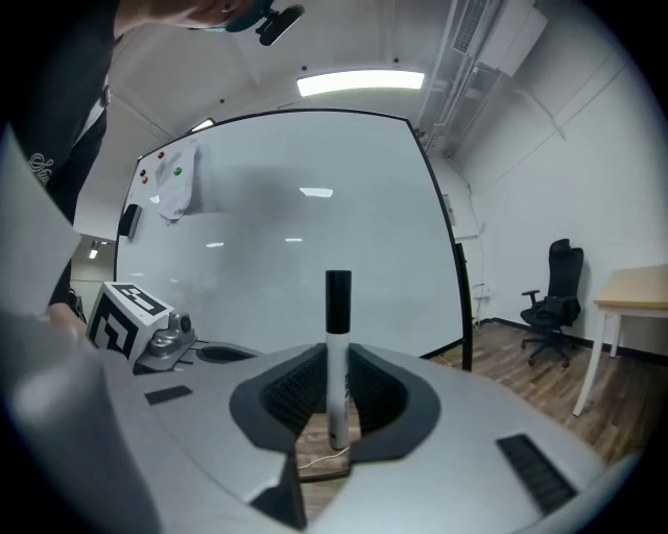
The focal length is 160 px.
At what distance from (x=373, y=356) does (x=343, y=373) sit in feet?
0.11

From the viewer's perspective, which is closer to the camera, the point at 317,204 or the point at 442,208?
the point at 317,204

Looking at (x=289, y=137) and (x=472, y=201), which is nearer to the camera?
(x=289, y=137)

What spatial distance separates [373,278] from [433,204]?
331mm

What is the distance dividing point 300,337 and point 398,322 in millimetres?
252

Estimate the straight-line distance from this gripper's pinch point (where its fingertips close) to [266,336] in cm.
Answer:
30.4

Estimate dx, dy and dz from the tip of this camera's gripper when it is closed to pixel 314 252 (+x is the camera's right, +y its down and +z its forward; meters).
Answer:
(-0.047, -0.086, 0.272)

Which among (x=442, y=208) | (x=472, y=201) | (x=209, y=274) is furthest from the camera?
(x=472, y=201)

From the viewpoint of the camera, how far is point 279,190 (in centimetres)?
38.4

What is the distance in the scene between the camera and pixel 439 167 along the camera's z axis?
2318 millimetres

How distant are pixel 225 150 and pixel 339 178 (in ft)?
1.26

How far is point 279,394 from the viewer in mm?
57

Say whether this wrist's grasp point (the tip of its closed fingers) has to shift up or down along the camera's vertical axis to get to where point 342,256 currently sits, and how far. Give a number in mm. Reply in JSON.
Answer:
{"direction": "up", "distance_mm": 79}

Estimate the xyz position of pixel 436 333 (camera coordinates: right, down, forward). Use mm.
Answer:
(295, 198, 401)

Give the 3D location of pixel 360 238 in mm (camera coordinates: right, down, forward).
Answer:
(61, -72, 399)

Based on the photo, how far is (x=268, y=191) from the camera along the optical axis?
0.38 meters

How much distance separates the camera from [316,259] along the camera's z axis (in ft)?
1.24

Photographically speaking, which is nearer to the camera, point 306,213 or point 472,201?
point 306,213

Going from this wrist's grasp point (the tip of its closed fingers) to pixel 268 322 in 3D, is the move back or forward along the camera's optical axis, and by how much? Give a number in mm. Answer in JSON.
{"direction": "forward", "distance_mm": 237}

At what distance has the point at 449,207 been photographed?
2.26 metres

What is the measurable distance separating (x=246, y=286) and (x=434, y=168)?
10.934 feet

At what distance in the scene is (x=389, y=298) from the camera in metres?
0.39

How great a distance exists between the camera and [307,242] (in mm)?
379

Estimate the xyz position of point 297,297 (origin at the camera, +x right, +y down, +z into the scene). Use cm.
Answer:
(-9.2, 7.4, 36.0)

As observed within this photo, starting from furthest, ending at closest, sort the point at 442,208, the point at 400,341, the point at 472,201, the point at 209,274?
the point at 472,201
the point at 442,208
the point at 400,341
the point at 209,274

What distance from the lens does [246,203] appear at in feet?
1.21

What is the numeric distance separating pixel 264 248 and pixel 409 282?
386 mm
